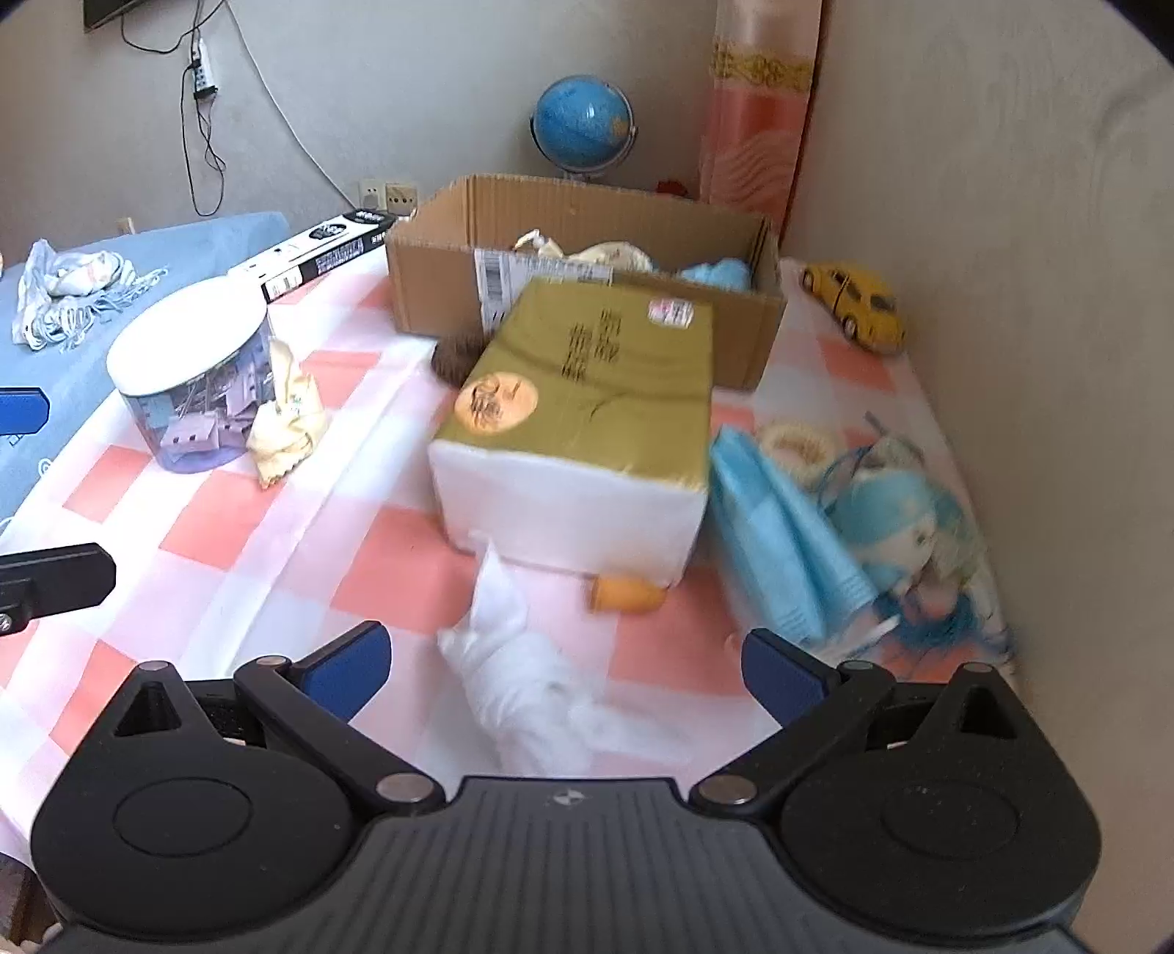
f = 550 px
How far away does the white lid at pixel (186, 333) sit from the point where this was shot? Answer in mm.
The white lid at pixel (186, 333) has a depth from the camera of 223 mm.
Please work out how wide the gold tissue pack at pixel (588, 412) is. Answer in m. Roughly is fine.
To fit around the gold tissue pack at pixel (588, 412), the fingers should spread 0.09 m.
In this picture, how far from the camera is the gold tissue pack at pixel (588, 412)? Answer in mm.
The distance from the camera to the gold tissue pack at pixel (588, 412) is 191 mm.
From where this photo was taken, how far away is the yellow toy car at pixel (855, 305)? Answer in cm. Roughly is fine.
The depth of the yellow toy car at pixel (855, 305) is 35 cm.
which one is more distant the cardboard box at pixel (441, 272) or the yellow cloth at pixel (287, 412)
Between the yellow cloth at pixel (287, 412) and the cardboard box at pixel (441, 272), the one that lies farther from the camera is the cardboard box.
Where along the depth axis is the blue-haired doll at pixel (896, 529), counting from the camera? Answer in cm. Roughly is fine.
Looking through the camera, the blue-haired doll at pixel (896, 529) is about 19 cm away.
